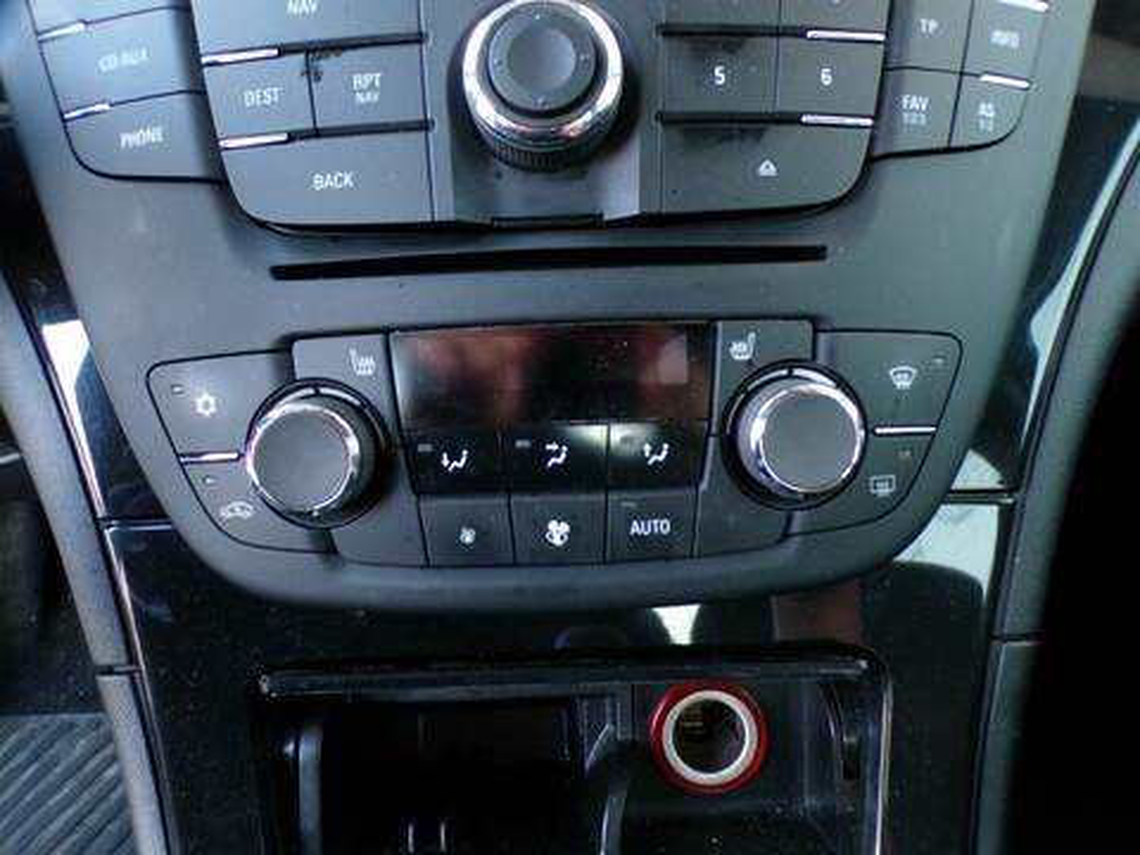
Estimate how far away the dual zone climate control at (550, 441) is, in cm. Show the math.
Opposite edges: (163, 430), (938, 430)
Physical size ≈ 18.8 cm
Apparent size = 938 - 163 = 775 px
Focal length ≈ 790 px
Depth = focal length × physical size / apparent size = 790 × 18.8 / 775 = 19.2 cm
